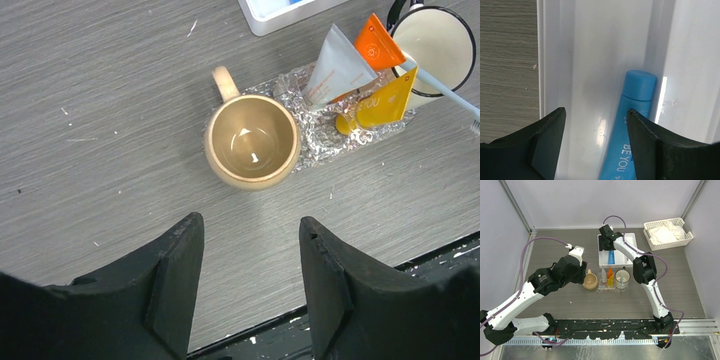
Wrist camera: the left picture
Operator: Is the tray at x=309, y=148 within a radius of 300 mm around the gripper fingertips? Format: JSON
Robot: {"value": true}
